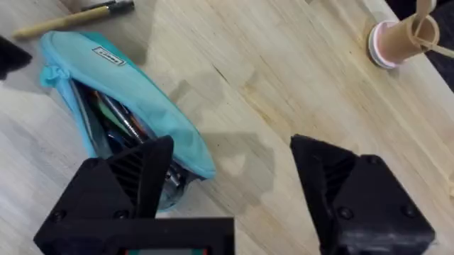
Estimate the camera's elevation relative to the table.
36.4 cm
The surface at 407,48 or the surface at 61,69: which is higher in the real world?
the surface at 61,69
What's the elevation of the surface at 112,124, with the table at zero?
3.4 cm
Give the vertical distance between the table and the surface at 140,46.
0.0 cm
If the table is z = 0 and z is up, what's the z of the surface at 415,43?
7.5 cm
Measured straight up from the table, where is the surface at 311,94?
0.0 cm
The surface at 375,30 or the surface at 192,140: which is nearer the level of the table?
the surface at 375,30
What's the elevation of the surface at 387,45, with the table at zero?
3.4 cm
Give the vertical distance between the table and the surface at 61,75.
10.0 cm
